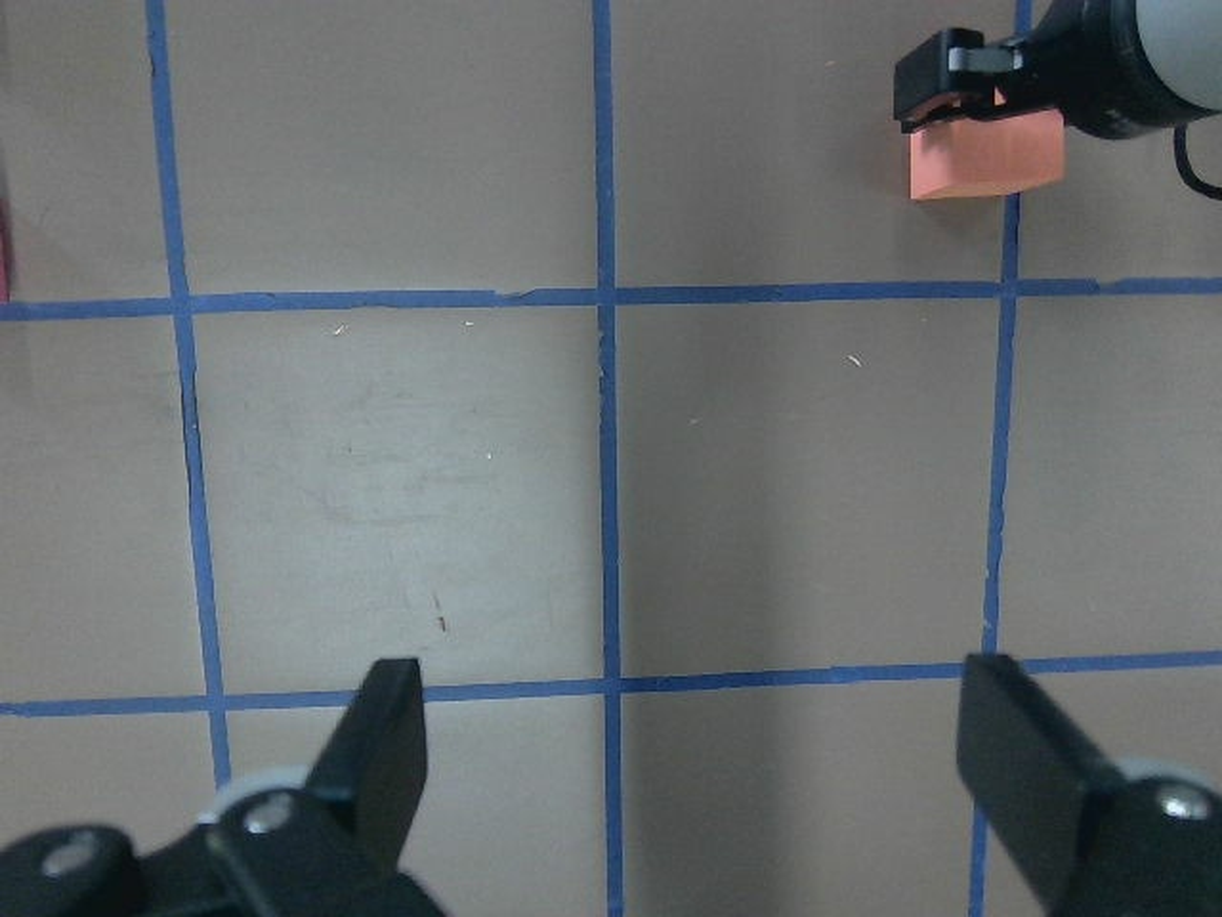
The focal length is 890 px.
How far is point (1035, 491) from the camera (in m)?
0.551
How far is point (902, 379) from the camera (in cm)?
53.4
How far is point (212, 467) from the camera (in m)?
0.517
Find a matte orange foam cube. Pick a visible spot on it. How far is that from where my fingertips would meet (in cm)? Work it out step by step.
Where the fingertips would meet: pixel (690, 672), depth ≈ 15.9 cm
Matte orange foam cube: pixel (1016, 153), depth ≈ 45.6 cm
Ahead = object depth - fingertip depth = 45.6 - 15.9 = 29.7 cm
Right of the fingertips ≈ 18.8 cm
Down from the fingertips ≈ -19.3 cm
Distance = sqrt(ahead^2 + right^2 + down^2) = sqrt(29.7^2 + 18.8^2 + (-19.3)^2) = 40.1 cm
